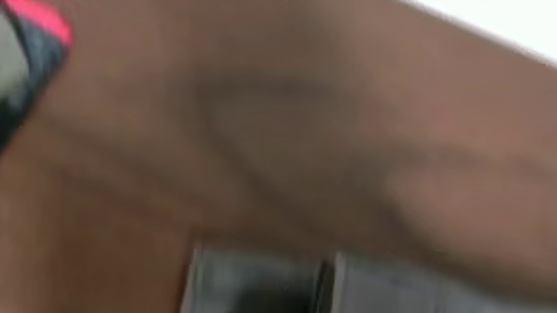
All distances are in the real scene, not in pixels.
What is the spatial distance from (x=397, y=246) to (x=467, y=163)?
2.28 inches

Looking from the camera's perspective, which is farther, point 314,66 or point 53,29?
point 314,66

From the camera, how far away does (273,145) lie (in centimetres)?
27.9

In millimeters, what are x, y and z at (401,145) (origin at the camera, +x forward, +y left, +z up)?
(300, -55, 4)

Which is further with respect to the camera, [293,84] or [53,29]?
[293,84]

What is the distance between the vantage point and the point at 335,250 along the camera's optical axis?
26.9 cm

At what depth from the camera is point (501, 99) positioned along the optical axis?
328 millimetres

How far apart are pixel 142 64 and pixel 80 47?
0.089 feet

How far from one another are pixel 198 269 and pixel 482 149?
15.2 cm

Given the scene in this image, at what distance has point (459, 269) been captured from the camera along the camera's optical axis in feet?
0.93

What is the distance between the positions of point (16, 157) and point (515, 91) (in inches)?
9.50

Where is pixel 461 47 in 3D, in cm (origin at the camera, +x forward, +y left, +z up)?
(33.3, -9.0, 5.3)

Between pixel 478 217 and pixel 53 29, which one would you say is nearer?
pixel 53 29

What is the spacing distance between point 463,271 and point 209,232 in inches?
4.55

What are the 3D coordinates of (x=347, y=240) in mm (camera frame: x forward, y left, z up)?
(273, -29, -37)

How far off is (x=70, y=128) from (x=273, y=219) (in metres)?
0.09

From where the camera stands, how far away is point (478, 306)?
276mm

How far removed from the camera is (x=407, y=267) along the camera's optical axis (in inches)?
10.82

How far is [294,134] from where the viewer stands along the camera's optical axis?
285 mm

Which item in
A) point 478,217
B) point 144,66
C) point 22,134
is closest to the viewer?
point 22,134

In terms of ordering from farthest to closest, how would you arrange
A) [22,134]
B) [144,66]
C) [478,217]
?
[478,217], [144,66], [22,134]

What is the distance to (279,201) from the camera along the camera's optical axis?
0.885 ft

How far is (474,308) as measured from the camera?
0.900 feet
